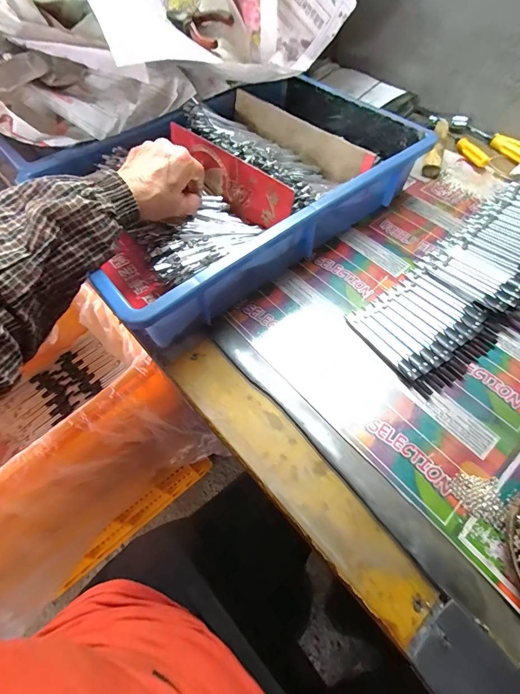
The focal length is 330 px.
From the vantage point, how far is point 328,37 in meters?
0.43

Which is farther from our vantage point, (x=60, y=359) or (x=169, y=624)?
(x=60, y=359)

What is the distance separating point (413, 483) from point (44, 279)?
1.160 ft

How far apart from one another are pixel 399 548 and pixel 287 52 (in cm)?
59.0

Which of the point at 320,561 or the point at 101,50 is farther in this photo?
the point at 320,561

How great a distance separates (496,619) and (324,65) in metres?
0.81

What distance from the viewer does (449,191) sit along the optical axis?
0.47m

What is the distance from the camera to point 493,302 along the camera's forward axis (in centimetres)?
34.2

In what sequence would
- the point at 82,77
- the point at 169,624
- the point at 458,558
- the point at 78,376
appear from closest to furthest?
1. the point at 458,558
2. the point at 169,624
3. the point at 82,77
4. the point at 78,376

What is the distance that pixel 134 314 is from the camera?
276mm

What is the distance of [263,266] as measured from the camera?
36.4cm

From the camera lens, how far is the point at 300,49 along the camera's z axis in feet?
1.47

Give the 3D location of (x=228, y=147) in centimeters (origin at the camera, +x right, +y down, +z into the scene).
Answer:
(-3.9, -24.8, 41.2)

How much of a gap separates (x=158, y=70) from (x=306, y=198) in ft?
0.81

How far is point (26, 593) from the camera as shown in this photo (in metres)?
0.47

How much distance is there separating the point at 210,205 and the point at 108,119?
169 millimetres

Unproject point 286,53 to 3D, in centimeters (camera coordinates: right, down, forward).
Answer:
(3.6, -39.7, 44.8)

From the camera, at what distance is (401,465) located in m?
0.28

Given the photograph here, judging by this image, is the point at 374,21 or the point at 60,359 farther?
the point at 60,359

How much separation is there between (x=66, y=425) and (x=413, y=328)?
0.44 metres

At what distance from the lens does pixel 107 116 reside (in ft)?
1.36

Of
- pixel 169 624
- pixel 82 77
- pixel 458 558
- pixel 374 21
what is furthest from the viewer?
pixel 374 21

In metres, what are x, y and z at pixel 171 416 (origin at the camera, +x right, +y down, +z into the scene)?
(-0.152, 0.119, 0.566)
